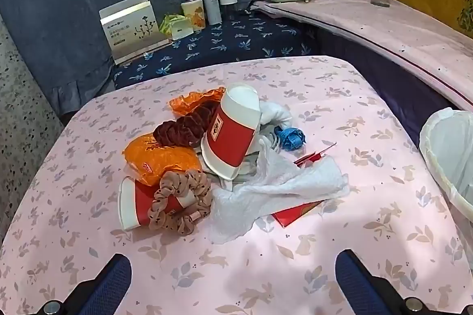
### What's the end-to-end length of the red-and-white paper cup at pixel (226, 140)? Use cm. Leave out the unit.
10.3

### The red-and-white paper cup at pixel (226, 140) to the white tissue at pixel (281, 184), how far? Use cm. Leave out the unit.
7.4

### From the camera, how far is the tan scrunchie at pixel (177, 184)? Use cm. Leave out the unit.
23.5

